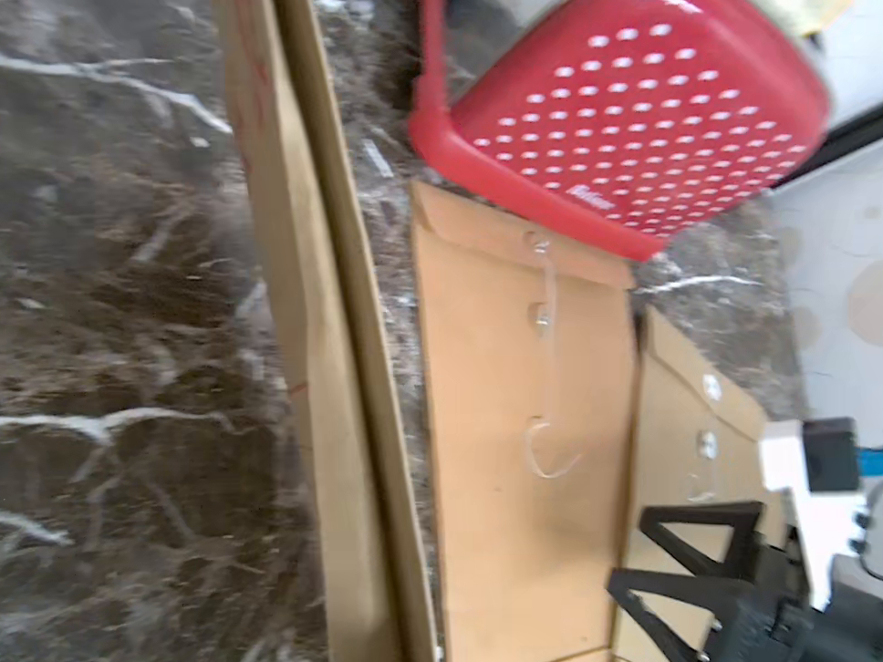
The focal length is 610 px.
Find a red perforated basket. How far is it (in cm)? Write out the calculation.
Pixel: (648, 108)
Opposite edges: (415, 92), (826, 118)
Apparent span = √((826 - 415)² + (118 - 92)²) = 412 px
Actual span ≈ 27.3 cm
Depth = focal length × actual span / apparent span = 610 × 27.3 / 412 = 40.4 cm
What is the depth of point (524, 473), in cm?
42.9
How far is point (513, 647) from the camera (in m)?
0.392
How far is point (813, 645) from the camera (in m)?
0.331
